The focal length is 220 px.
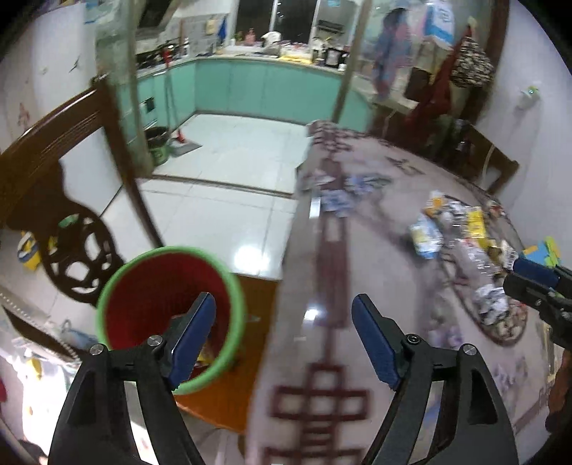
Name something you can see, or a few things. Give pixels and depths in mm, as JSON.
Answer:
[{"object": "patterned glossy tabletop", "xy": [358, 250], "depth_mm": 299}]

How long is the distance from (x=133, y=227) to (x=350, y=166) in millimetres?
1274

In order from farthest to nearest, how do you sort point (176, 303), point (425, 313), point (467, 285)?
point (176, 303), point (467, 285), point (425, 313)

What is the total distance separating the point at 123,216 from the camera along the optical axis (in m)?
1.172

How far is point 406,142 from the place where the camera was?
0.999m

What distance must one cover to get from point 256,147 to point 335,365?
193.2cm

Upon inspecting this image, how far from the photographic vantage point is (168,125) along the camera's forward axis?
167.0 centimetres

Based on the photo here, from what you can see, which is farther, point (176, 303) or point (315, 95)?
point (315, 95)

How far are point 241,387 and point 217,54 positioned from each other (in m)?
3.077

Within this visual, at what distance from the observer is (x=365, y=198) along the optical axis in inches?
15.11

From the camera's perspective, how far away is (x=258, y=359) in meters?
0.464

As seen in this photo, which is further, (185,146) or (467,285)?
(185,146)

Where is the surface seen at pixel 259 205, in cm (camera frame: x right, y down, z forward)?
(-14.1, -19.3, 139.3)

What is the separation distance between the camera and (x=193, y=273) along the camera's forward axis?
38.6cm

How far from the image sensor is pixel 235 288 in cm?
30.6

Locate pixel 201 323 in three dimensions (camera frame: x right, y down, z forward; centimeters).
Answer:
(-3.7, 4.1, 9.2)

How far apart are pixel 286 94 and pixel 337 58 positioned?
814 millimetres

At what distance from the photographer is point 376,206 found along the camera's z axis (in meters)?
0.375
